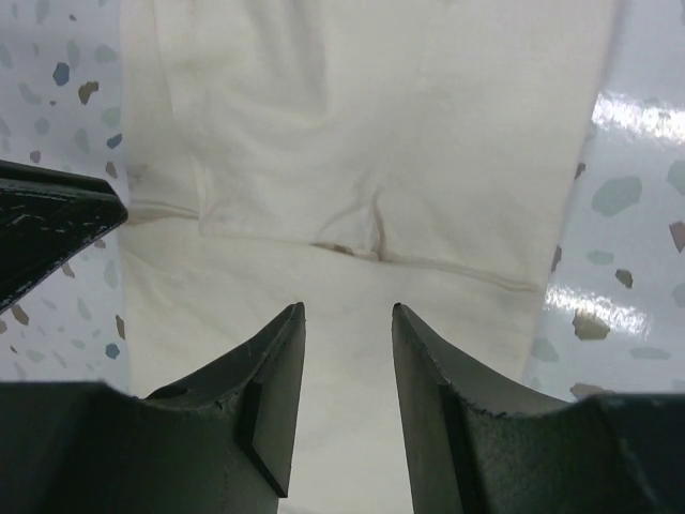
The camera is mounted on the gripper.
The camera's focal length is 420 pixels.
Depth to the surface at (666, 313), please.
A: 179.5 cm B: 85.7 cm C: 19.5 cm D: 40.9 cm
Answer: C
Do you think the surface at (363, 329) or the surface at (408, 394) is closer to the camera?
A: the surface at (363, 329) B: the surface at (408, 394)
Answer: B
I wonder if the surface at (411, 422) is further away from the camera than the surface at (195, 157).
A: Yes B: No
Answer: B
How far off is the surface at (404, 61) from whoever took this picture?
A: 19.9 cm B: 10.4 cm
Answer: A
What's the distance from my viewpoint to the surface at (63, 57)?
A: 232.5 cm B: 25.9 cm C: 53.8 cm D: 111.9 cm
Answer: B
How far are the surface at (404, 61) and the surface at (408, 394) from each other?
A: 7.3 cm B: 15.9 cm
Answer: B
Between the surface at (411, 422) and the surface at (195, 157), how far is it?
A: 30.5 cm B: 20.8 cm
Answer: B
